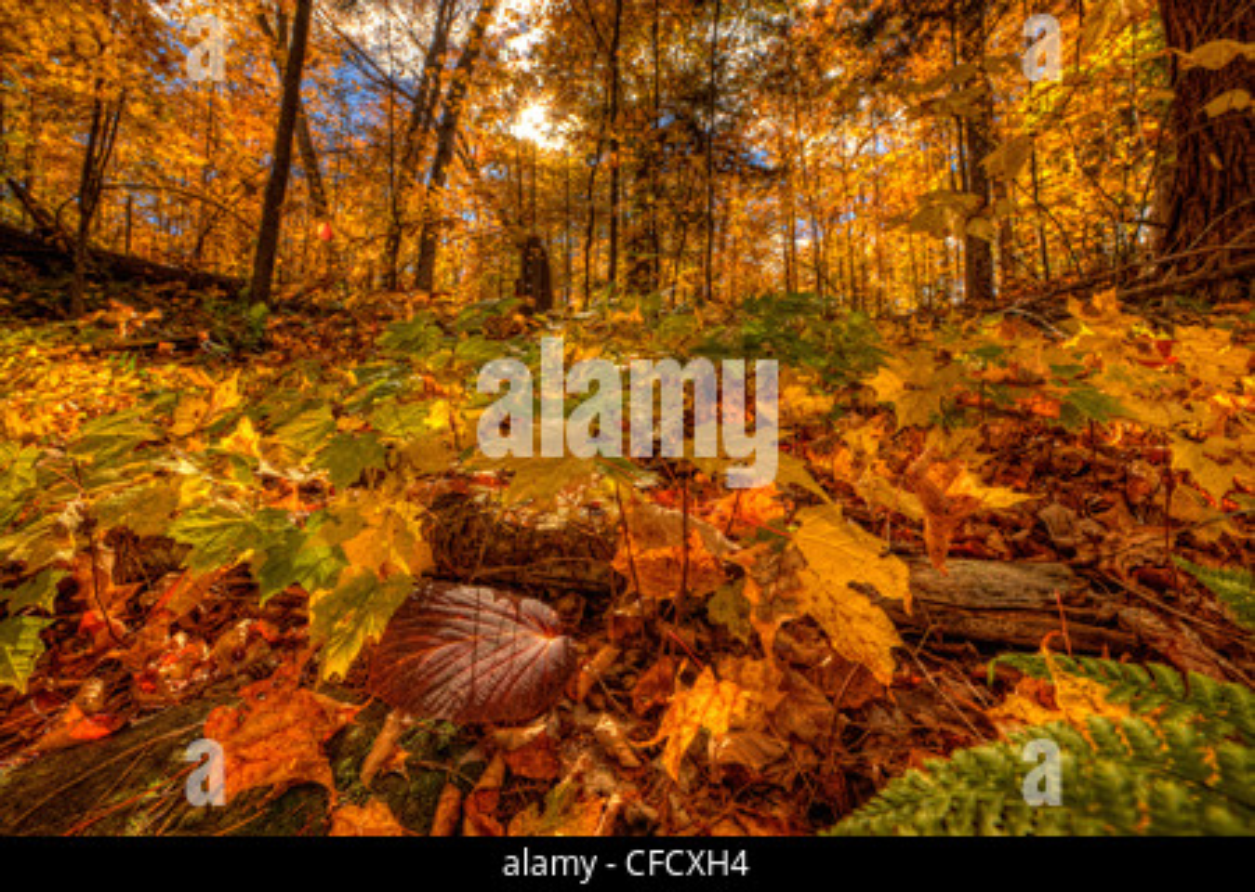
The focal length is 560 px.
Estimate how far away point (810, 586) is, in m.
0.47
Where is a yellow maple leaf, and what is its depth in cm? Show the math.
Location: (838, 589)
Edge pixels: (821, 505), (888, 681)
Size in pixels = sqrt((888 - 821)^2 + (681 - 505)^2) = 188 px
Real size: about 15.5 cm
Distance = focal length * real size / size in pixels = 560 * 15.5 / 188 = 46.2 cm
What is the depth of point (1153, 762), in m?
0.32
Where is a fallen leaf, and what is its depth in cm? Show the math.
Location: (472, 656)
Edge pixels: (375, 656), (573, 659)
Size in pixels = sqrt((573 - 375)^2 + (659 - 656)^2) = 198 px
Real size: about 18.3 cm
Distance = focal length * real size / size in pixels = 560 * 18.3 / 198 = 51.8 cm
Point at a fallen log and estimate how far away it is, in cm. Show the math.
Location: (935, 595)
Edge pixels: (428, 539), (1136, 639)
Size in pixels = sqrt((1136 - 428)^2 + (639 - 539)^2) = 715 px
Real size: about 79.2 cm
Distance = focal length * real size / size in pixels = 560 * 79.2 / 715 = 62.0 cm
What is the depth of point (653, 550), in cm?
58.7
